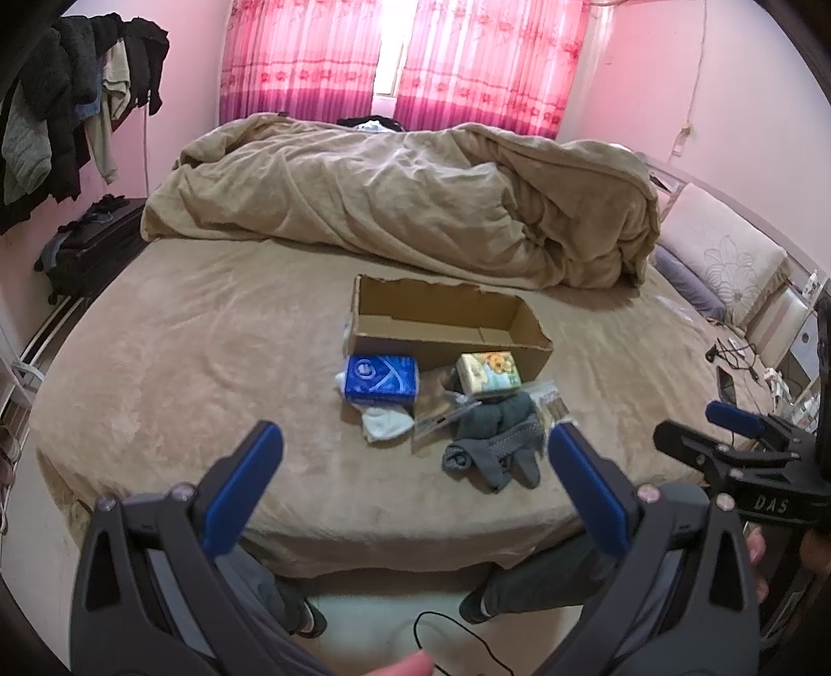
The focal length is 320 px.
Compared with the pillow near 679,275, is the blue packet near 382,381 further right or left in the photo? left
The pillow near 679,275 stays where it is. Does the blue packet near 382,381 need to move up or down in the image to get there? up
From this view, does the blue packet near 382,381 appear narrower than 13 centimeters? yes
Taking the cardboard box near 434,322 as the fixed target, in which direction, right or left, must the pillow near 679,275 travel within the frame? left
